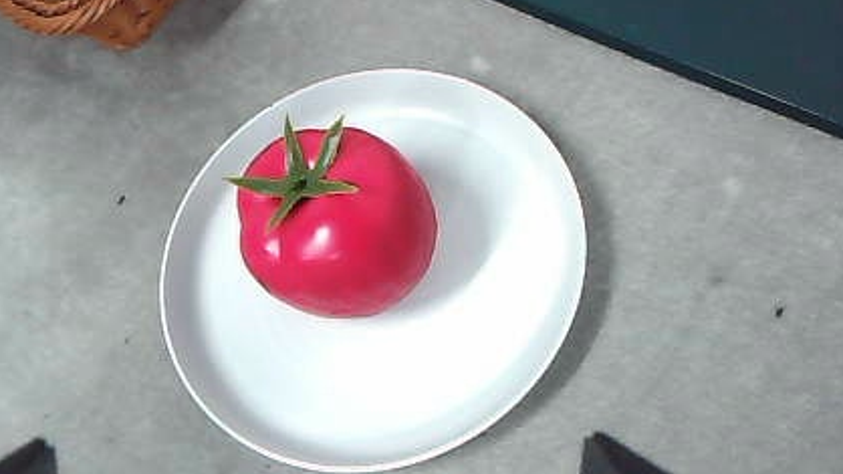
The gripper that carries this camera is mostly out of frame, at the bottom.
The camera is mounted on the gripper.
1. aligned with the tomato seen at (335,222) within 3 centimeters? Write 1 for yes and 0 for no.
0
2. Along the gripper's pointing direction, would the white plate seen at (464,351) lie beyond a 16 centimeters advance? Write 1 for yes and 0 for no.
1
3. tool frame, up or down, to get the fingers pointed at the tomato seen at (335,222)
down
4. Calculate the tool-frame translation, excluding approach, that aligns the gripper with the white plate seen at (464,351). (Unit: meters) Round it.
right 0.06 meters; down 0.10 meters
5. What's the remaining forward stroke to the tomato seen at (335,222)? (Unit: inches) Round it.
9 inches
